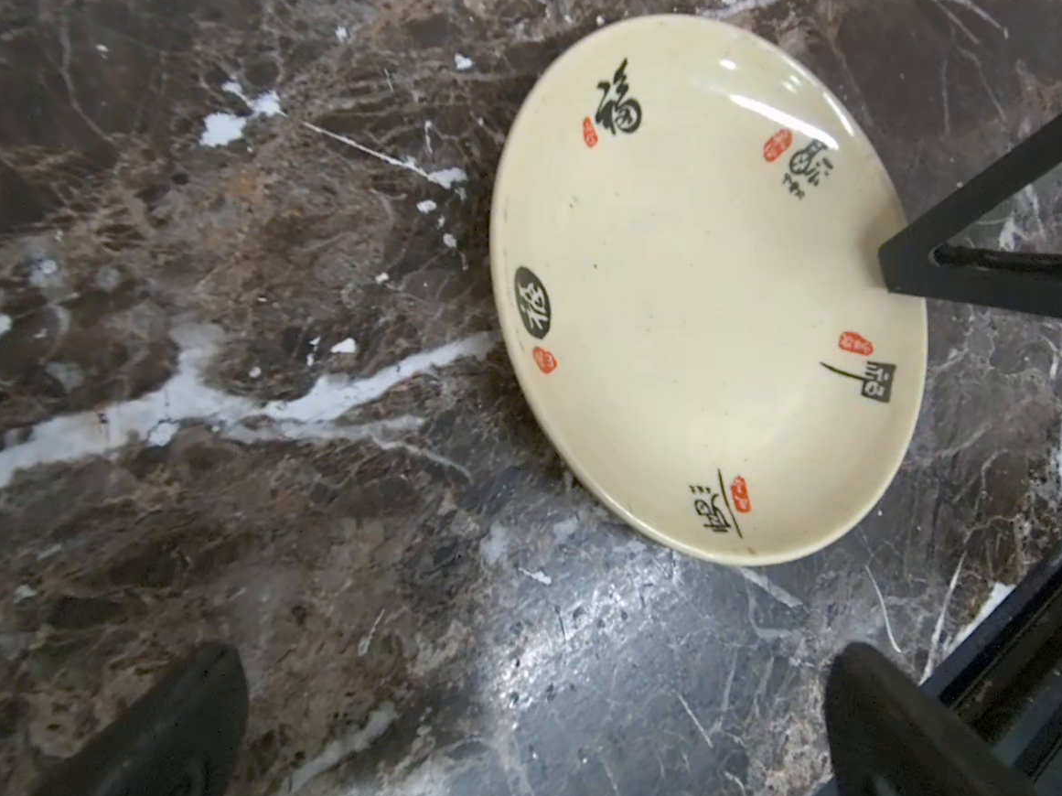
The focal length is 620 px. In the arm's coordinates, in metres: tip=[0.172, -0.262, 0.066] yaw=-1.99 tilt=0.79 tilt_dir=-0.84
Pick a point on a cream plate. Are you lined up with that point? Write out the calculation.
Cream plate: at (713, 342)
Going straight down, the gripper lands at: (431, 619)
Error right in the picture ≈ 0.085 m
Error up in the picture ≈ 0.070 m
Picture right, in the arm's axes = (cos(yaw), sin(yaw)) = (cos(-1.99), sin(-1.99)) = (-0.407, -0.913)
Picture up, in the arm's axes = (-sin(yaw), cos(yaw)) = (0.913, -0.407)
Move = error right * picture right + error up * picture up = 0.085 * (-0.407, -0.913) + 0.070 * (0.913, -0.407) = (0.029, -0.106) m
New position = tip + move = (0.172, -0.262) + (0.029, -0.106) = (0.201, -0.368) m
Distance to move = sqrt(0.029^2 + (-0.106)^2) = 0.110 m
Lined up (within 0.02 m)? 0.110 >= 0.02, so no
